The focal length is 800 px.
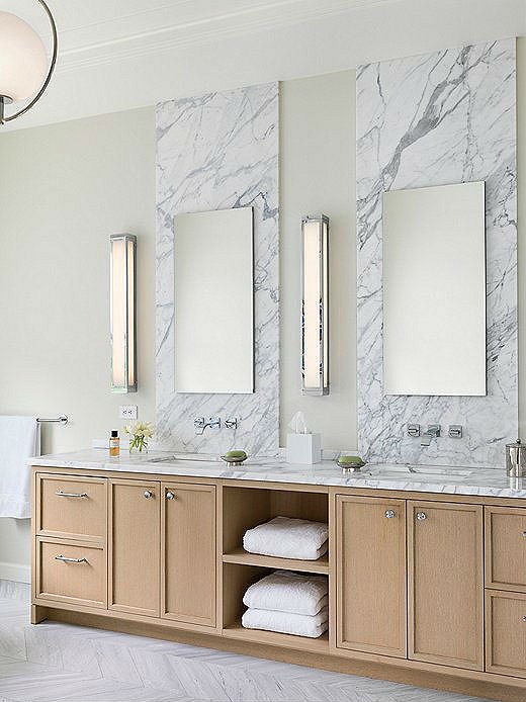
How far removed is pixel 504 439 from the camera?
11.2 ft

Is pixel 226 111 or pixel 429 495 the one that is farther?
pixel 226 111

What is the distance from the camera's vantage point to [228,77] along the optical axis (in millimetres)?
3889

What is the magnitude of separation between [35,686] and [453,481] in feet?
5.93

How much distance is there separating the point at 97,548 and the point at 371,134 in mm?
2293

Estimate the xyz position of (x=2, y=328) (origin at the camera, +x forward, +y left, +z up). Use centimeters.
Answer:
(470, 152, 13)

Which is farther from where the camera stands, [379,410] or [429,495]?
[379,410]

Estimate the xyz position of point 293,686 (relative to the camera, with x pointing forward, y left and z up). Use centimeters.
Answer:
(313, -12, -131)

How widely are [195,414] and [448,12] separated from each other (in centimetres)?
218

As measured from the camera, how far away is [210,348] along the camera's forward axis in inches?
159

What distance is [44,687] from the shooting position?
10.3 feet

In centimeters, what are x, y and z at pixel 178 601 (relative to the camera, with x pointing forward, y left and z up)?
(351, 37, -109)

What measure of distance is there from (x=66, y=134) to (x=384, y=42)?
1.93m

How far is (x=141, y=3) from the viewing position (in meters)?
3.44

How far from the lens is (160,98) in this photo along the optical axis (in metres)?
4.18

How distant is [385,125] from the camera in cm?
368

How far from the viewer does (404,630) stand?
3.06m

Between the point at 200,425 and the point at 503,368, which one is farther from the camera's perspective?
the point at 200,425

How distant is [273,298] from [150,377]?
83 cm

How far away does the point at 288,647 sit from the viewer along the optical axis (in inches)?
130

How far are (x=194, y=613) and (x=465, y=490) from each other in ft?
4.32
